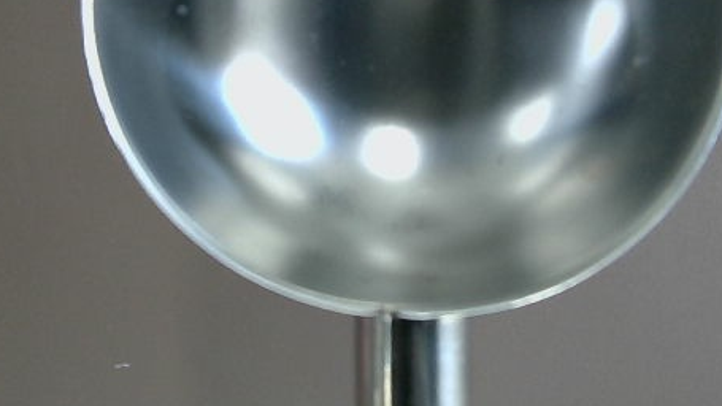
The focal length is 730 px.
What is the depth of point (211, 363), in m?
0.29
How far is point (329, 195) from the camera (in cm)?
12.7
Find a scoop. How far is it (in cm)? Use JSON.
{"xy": [414, 48], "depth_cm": 13.5}
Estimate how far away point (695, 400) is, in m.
0.28
